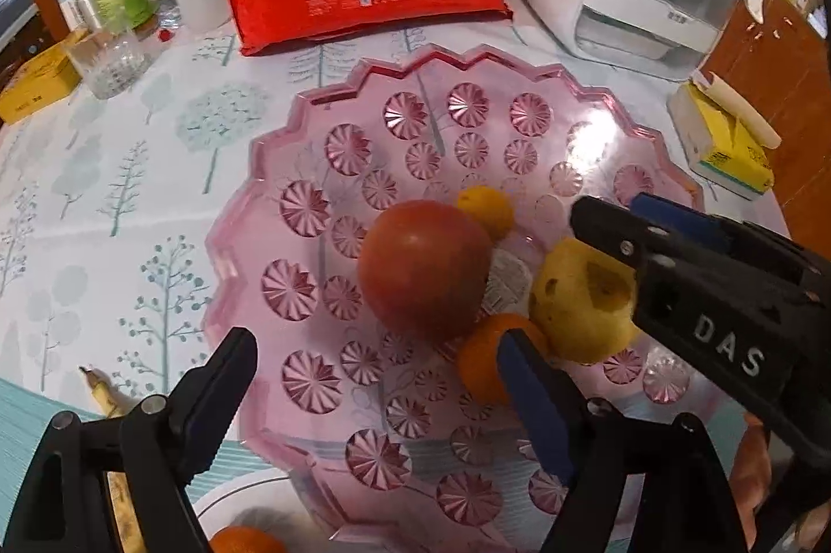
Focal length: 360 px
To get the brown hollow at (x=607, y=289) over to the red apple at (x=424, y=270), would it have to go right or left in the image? left
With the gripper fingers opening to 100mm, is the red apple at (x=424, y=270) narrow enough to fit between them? yep
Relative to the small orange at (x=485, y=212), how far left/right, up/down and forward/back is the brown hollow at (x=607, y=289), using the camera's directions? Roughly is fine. right by 47mm, then down by 39mm, then back by 51mm
